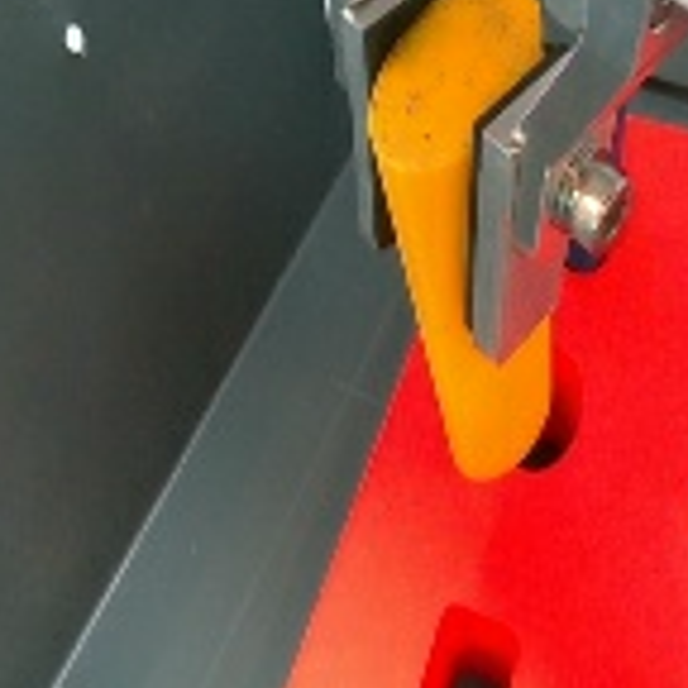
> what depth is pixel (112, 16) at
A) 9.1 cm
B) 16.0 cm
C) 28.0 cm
C
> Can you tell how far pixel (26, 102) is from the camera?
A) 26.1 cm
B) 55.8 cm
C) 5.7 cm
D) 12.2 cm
A
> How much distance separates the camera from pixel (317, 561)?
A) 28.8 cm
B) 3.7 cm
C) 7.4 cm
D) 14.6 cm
A
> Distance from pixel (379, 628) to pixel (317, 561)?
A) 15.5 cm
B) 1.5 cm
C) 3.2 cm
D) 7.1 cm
D
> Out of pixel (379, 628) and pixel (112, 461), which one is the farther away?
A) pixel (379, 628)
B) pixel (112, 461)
B
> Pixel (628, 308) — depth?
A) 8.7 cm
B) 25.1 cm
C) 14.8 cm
B
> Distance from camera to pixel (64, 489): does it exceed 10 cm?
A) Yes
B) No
A
